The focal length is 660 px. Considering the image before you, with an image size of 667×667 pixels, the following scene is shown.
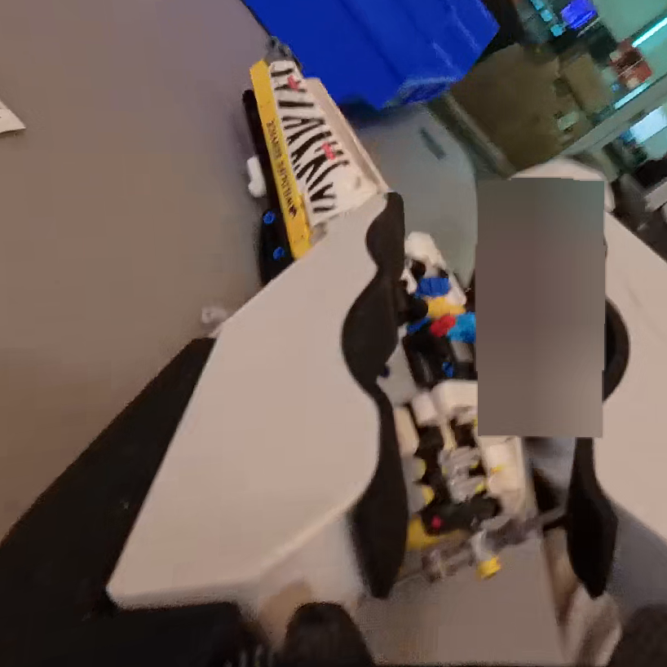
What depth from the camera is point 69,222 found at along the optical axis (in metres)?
0.21

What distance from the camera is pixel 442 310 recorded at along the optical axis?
22.2 cm

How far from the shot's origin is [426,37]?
0.36m

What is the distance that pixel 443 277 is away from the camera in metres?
0.23

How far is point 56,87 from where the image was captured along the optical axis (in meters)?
0.24

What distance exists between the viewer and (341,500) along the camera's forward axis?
7.5 cm

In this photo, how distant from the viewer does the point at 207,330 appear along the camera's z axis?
230 millimetres
